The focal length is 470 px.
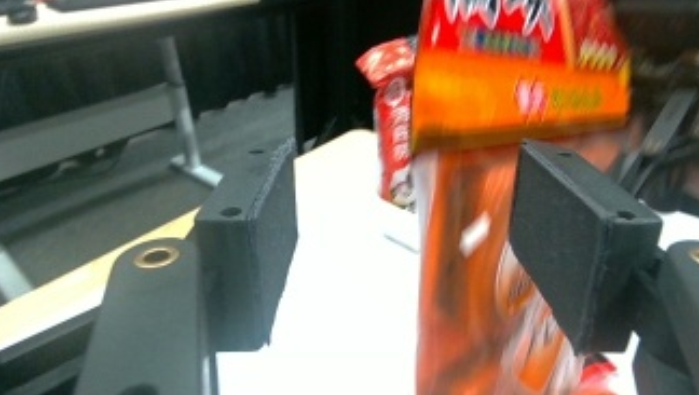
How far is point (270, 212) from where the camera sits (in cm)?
9.0

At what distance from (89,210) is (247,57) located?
3.977ft

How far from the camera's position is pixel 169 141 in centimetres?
234.6

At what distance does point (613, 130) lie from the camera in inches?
7.65

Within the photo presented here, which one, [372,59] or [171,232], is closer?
[372,59]

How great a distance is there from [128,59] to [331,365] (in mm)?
2113

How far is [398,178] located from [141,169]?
6.193 feet

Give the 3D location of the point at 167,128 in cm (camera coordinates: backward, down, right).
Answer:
(-246.6, -35.6, -93.6)

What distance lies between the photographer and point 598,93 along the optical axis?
0.182m

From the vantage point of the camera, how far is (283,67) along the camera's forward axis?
2821mm

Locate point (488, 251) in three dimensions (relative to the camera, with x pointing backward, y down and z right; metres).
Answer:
(-0.156, 0.018, 0.047)

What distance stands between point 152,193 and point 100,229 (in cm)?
27.1

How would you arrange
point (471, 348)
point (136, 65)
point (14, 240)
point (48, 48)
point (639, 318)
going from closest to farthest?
point (639, 318) < point (471, 348) < point (48, 48) < point (14, 240) < point (136, 65)

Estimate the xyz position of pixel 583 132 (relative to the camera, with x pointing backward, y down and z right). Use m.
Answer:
(-0.179, -0.025, 0.092)

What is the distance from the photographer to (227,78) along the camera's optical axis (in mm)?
2580

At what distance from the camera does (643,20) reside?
0.225m

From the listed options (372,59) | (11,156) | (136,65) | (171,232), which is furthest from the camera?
(136,65)

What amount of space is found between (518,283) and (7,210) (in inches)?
84.86

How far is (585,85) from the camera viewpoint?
0.175 m

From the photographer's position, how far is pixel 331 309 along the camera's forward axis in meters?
0.433

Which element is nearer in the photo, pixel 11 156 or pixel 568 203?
pixel 568 203

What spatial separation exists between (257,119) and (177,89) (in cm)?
74.7
